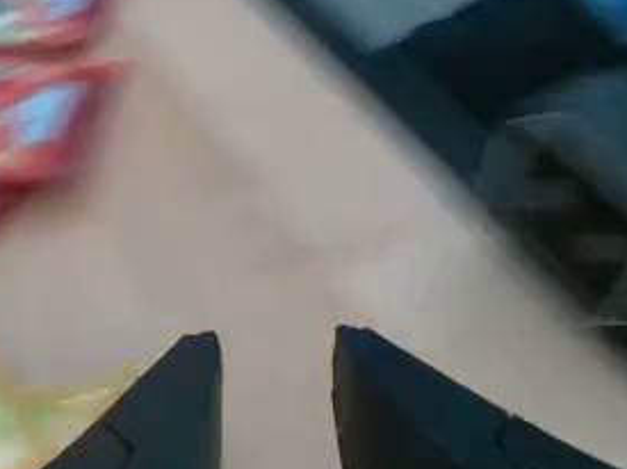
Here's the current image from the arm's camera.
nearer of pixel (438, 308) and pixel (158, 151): pixel (438, 308)
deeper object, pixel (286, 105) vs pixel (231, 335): pixel (286, 105)
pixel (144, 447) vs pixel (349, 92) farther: pixel (349, 92)
